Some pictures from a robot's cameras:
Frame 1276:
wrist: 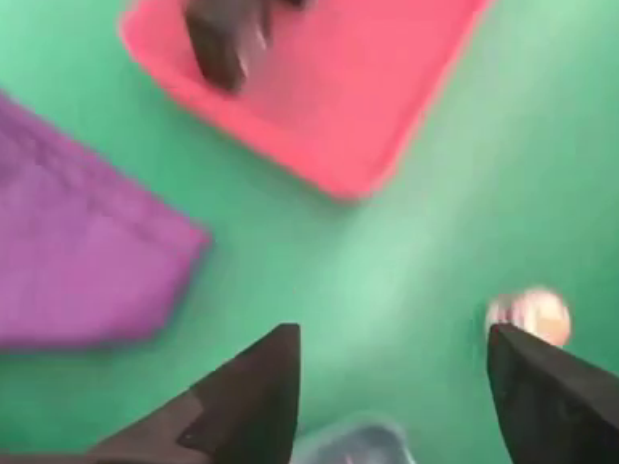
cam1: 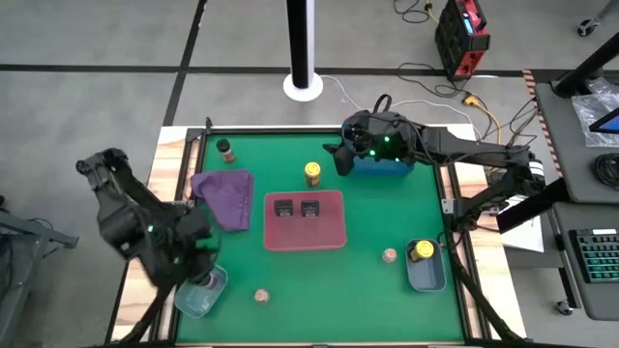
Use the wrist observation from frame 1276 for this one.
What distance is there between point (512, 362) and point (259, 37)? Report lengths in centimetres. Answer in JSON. {"answer_cm": 33.9}
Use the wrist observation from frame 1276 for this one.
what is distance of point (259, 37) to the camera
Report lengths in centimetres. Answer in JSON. {"answer_cm": 37.8}
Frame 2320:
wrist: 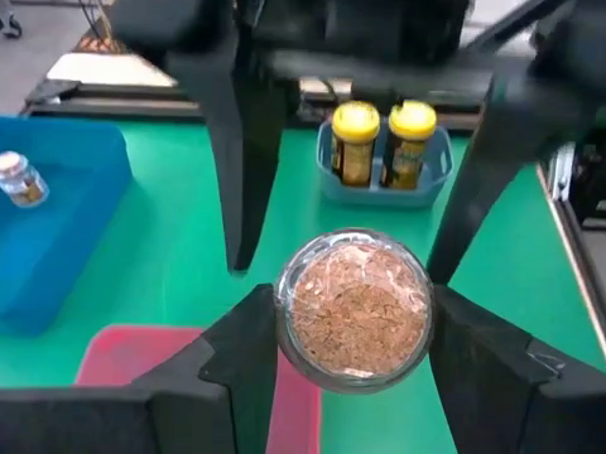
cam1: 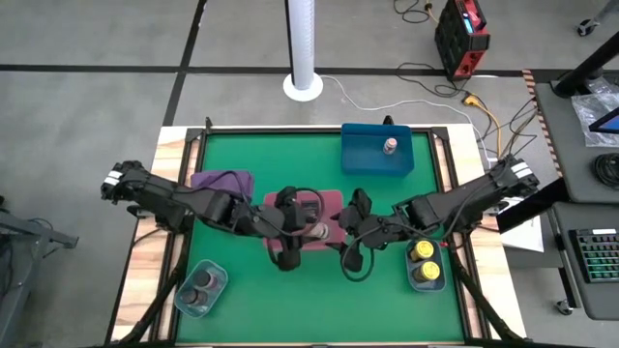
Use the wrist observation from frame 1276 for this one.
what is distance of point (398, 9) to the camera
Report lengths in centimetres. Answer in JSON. {"answer_cm": 41.2}
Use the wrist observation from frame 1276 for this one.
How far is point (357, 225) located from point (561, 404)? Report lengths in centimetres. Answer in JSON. {"answer_cm": 30.9}
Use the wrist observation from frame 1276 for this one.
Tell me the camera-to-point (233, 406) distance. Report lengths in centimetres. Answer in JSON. {"answer_cm": 6.9}
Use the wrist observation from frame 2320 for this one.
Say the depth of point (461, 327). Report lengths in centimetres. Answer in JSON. {"answer_cm": 8.0}
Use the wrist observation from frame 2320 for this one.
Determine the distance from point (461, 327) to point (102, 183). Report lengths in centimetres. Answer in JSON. {"answer_cm": 47.0}
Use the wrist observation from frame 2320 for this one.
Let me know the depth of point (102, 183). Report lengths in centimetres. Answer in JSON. {"answer_cm": 46.7}
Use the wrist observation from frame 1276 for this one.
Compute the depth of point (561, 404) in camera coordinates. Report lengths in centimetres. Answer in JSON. {"answer_cm": 7.1}
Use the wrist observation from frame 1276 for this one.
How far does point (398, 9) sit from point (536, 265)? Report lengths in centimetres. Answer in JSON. {"answer_cm": 22.8}
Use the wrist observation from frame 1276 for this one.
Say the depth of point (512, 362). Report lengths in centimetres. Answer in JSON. {"answer_cm": 8.9}
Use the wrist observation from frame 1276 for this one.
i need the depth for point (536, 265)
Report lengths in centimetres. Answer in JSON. {"answer_cm": 38.3}
